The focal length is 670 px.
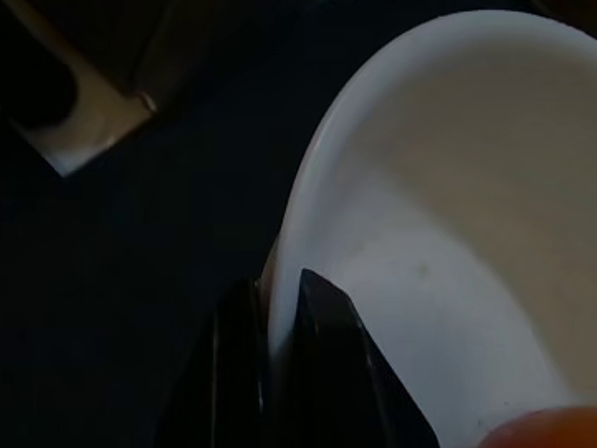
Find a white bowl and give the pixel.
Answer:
(510, 230)

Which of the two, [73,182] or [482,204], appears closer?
[482,204]

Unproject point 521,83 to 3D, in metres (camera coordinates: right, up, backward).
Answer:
(0.046, 0.030, -0.144)

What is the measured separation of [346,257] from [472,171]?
39 mm

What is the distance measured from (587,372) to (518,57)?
0.265 feet

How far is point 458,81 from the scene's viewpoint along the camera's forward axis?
0.442 feet

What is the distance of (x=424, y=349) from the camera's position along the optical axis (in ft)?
0.483

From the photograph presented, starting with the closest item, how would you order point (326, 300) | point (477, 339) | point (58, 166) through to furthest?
point (326, 300) → point (477, 339) → point (58, 166)

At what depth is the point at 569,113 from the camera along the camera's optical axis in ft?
0.507

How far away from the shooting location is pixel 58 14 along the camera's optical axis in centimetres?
77.7

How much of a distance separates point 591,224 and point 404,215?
5.2 cm

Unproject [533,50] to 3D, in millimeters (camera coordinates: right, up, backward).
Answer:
(46, 35, -138)

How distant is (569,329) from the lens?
172 millimetres

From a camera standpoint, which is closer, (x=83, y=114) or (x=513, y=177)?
(x=513, y=177)

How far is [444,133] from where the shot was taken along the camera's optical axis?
145 millimetres

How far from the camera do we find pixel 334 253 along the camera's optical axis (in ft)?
0.442

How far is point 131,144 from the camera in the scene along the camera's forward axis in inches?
31.75

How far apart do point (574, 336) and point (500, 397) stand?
0.096ft
